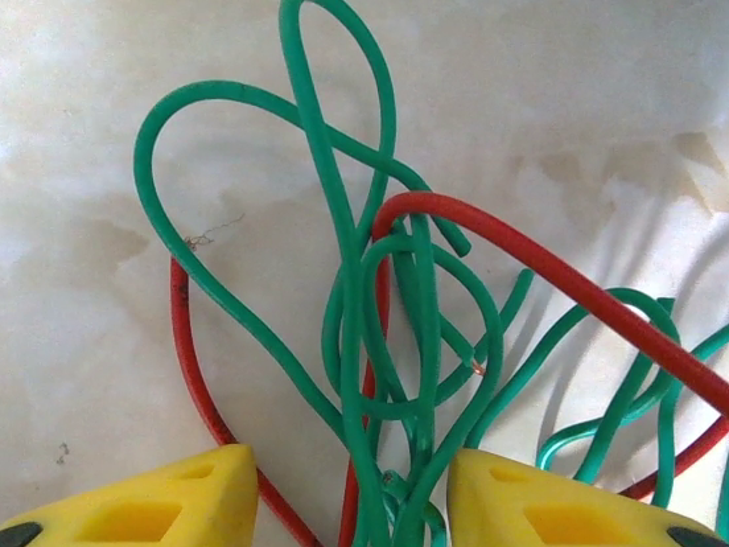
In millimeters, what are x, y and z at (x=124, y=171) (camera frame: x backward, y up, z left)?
(-98, 20, 46)

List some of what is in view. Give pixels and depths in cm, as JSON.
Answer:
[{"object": "beige marbled table", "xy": [54, 267], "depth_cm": 9.4}]

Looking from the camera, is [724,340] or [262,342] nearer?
[262,342]

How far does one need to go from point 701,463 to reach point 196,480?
11.7 centimetres

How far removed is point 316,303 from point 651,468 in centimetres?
8.8

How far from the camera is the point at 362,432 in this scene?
0.277 ft

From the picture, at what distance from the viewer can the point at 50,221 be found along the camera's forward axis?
0.310 feet

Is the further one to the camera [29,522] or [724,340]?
[724,340]

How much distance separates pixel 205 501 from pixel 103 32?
0.09 meters

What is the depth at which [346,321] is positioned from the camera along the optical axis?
3.42 inches

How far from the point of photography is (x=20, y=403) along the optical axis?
92 millimetres

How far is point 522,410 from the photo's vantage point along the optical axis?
11.4 cm

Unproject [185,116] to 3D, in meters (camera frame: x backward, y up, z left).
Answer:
(-0.101, 0.031, 0.035)

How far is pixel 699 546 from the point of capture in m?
0.06

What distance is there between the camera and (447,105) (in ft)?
0.37

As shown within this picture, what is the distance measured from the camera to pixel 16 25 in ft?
0.31

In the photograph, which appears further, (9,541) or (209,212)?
(209,212)

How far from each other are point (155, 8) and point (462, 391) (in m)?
0.10
